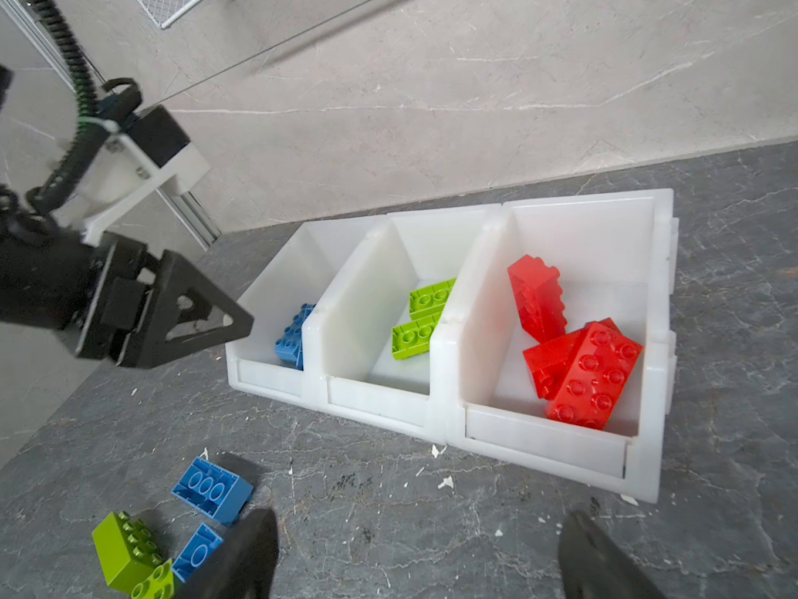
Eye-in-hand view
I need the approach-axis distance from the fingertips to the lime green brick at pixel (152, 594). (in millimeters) 100 mm
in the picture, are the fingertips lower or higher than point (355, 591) higher
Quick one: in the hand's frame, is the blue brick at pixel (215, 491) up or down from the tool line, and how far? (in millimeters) 184 mm down
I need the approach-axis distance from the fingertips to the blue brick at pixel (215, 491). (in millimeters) 160 mm
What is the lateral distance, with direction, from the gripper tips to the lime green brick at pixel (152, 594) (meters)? 0.184 m to the left
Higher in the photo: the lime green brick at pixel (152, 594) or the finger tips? the finger tips
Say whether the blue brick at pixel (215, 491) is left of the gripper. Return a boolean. true
